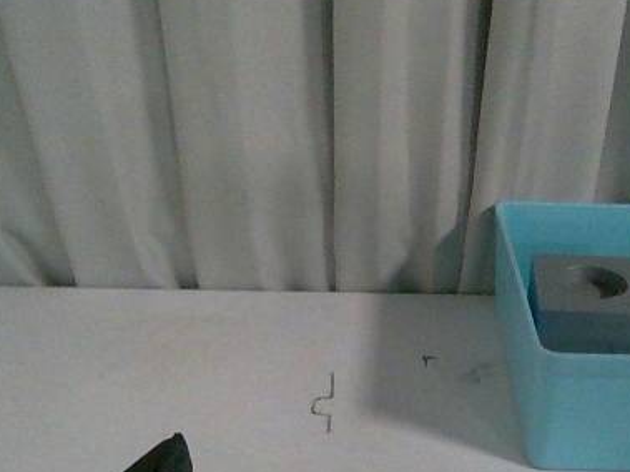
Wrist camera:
Along the line the hand is pointing, how far ahead of the fingertips does the blue box at (589, 424) lie? I need it in centimetres.
25.7 centimetres

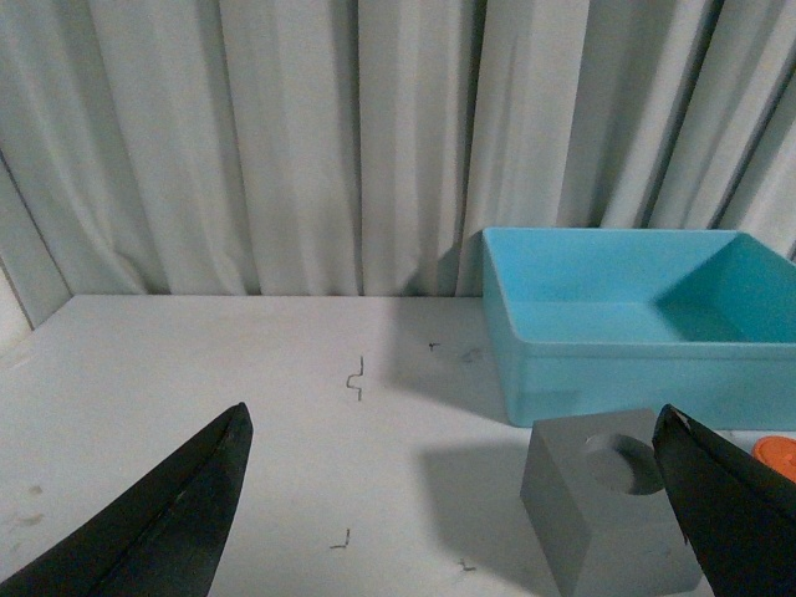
Along the line the hand is pointing, how far ahead of the fingertips does the recessed cube at (610, 534) lie? I need it in centimetres.
9.7 centimetres

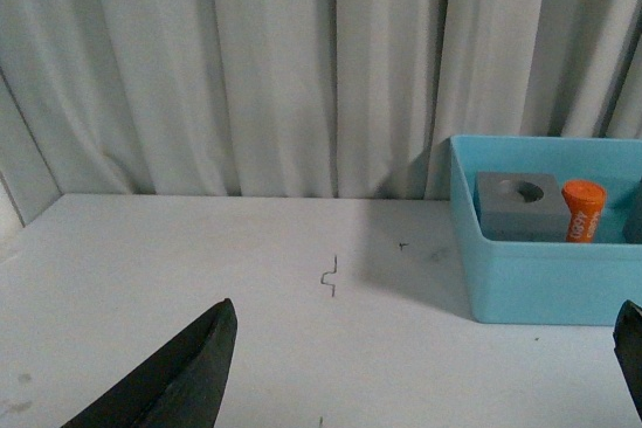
Along the line the hand is pointing, how far ahead of the fingertips does the orange cylinder lie? I need it in centimetres.
35.7 centimetres

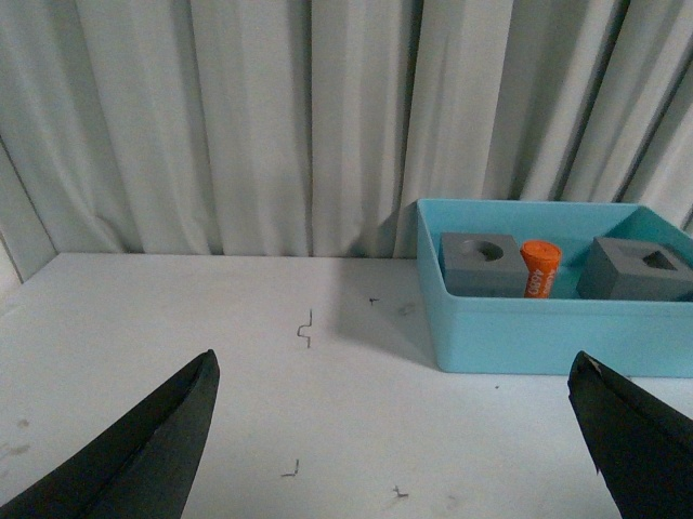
Along the line the hand is pointing, how far ahead of the fingertips does the blue box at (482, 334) lie? I need it in centimetres.
25.6 centimetres

